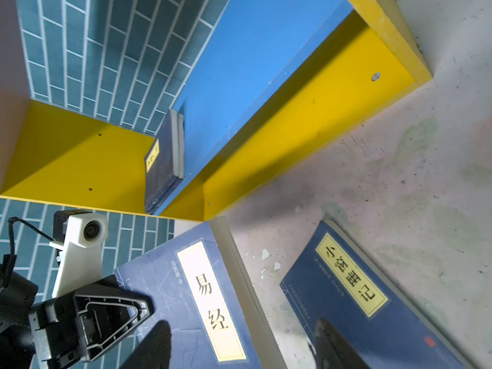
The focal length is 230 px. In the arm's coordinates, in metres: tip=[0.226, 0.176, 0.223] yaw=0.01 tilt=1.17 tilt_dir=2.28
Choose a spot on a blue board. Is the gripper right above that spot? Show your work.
Blue board: pixel (274, 26)
Going straight down, the gripper lands at: (433, 301)
Error right in the picture ≈ -0.031 m
Error up in the picture ≈ 0.247 m
Picture right, in the arm's axes = (cos(yaw), sin(yaw)) = (cos(0.01), sin(0.01)) = (1.000, 0.010)
Picture up, in the arm's axes = (-sin(yaw), cos(yaw)) = (-0.010, 1.000)
Move = error right · picture right + error up · picture up = -0.031 · (1.000, 0.010) + 0.247 · (-0.010, 1.000) = (-0.033, 0.247) m
Target = tip + move = (0.226, 0.176) + (-0.033, 0.247) = (0.193, 0.423) m
Length of the move = √((-0.033)² + 0.247²) = 0.249 m
Lined up (within 0.02 m)? 0.249 ≥ 0.02, so no
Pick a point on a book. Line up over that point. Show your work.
Book: pixel (193, 278)
Going straight down, the gripper lands at: (433, 301)
Error right in the picture ≈ -0.093 m
Error up in the picture ≈ 0.020 m
Picture right, in the arm's axes = (cos(yaw), sin(yaw)) = (cos(0.01), sin(0.01)) = (1.000, 0.010)
Picture up, in the arm's axes = (-sin(yaw), cos(yaw)) = (-0.010, 1.000)
Move = error right · picture right + error up · picture up = -0.093 · (1.000, 0.010) + 0.020 · (-0.010, 1.000) = (-0.093, 0.019) m
Target = tip + move = (0.226, 0.176) + (-0.093, 0.019) = (0.133, 0.195) m
Length of the move = √((-0.093)² + 0.019²) = 0.095 m
Lined up already (within 0.02 m)? 0.095 ≥ 0.02, so no
